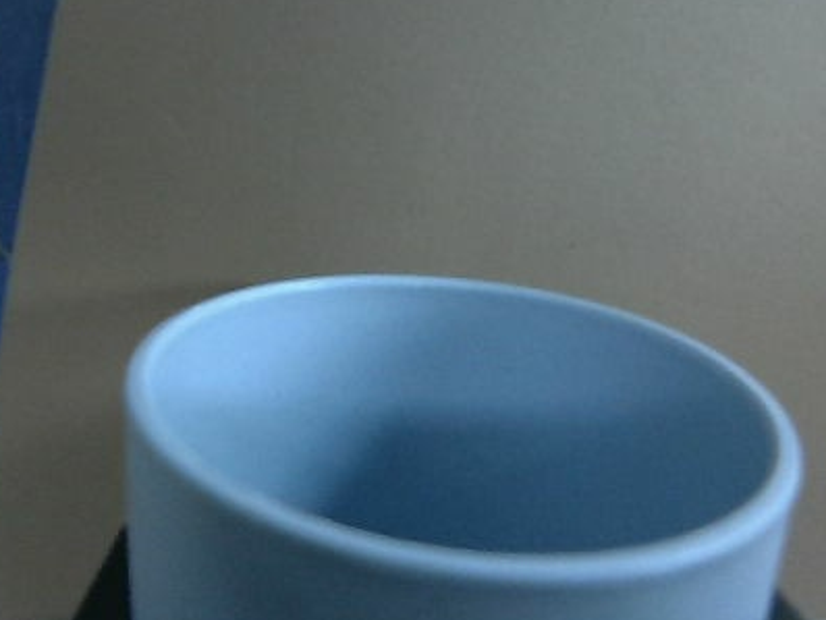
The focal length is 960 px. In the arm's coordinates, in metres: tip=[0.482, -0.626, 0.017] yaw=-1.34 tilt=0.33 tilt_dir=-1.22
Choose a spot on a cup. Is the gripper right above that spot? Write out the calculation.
Cup: at (414, 488)
Spot straight below the gripper: (401, 544)
Offset right in the picture ≈ 0.002 m
Offset up in the picture ≈ 0.010 m
Picture right, in the arm's axes = (cos(yaw), sin(yaw)) = (cos(-1.34), sin(-1.34)) = (0.229, -0.973)
Picture up, in the arm's axes = (-sin(yaw), cos(yaw)) = (0.973, 0.229)
Move = offset right * picture right + offset up * picture up = 0.002 * (0.229, -0.973) + 0.010 * (0.973, 0.229) = (0.010, 0.000) m
Goal = tip + move = (0.482, -0.626) + (0.010, 0.000) = (0.492, -0.626) m
Length of the move = sqrt(0.010^2 + 0.000^2) = 0.010 m
Lined up (within 0.02 m)? 0.010 < 0.02, so yes
